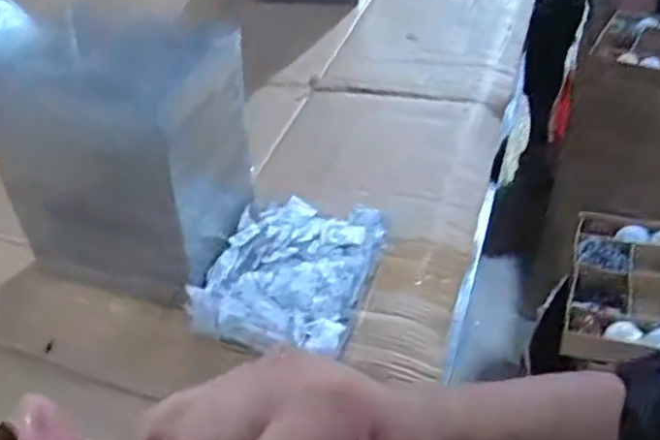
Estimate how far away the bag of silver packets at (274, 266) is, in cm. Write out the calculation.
Edges: (186, 288), (366, 288)
Real span ≈ 19.8 cm
Span in pixels = 366 - 186 = 180 px
Focal length ≈ 670 px
Distance from the camera = focal length × real span / span in pixels = 670 × 19.8 / 180 = 73.7 cm
